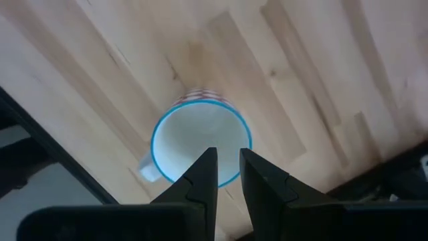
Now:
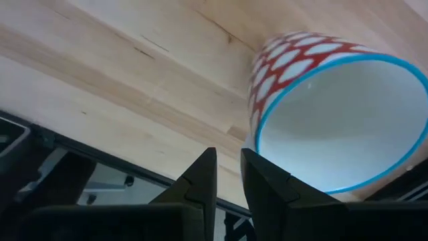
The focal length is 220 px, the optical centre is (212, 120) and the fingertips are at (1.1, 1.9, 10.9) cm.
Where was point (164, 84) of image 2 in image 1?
[116, 85]
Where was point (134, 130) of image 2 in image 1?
[73, 110]
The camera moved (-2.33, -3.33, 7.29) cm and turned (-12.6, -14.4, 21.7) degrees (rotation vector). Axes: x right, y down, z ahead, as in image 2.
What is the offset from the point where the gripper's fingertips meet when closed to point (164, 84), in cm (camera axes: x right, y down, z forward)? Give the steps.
Match in image 1: (116, 85)
Lens distortion: small, but the point shifts too little to triangulate reliably
Depth by eye ≈ 20.7 cm
Right of the camera = (x - centre x) * depth / focal length = (164 - 212) * 20.7 / 220 = -4.5 cm
Down from the camera = (y - centre y) * depth / focal length = (84 - 120) * 20.7 / 220 = -3.4 cm
From the fingertips = (right, down, depth) - fingertips = (-4.5, -3.4, 20.7) - (1.1, 1.9, 10.9) = (-5.6, -5.3, 9.8) cm
Would closing now pinch that exact spot? no
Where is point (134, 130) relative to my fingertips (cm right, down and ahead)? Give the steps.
Match in image 1: (73, 110)
Lens distortion: small
Corrected for the turn = (73, 110) rotated by (12.6, 14.4, -21.7) degrees = (136, 103)
Parallax in y = 103 - 130 = -27 px
Pixels from centre = 103 - 120 = -17 px
Depth = (focal length * move down - pixels from centre * move ahead) / parallax = (220 * (-3.33) - (-17) * 7.29) / (-27) = (-732.6 - (-123.93)) / (-27) = -608.67 / (-27) = 22.5 cm
Right of the camera = (x - centre x) * depth / focal length = (134 - 212) * 22.5 / 220 = -8.0 cm
Down from the camera = (y - centre y) * depth / focal length = (130 - 120) * 22.5 / 220 = 1.0 cm
From the fingertips = (right, down, depth) - fingertips = (-8.0, 1.0, 22.5) - (1.1, 1.9, 10.9) = (-9.1, -0.9, 11.6) cm
Would closing now pinch that exact spot? no
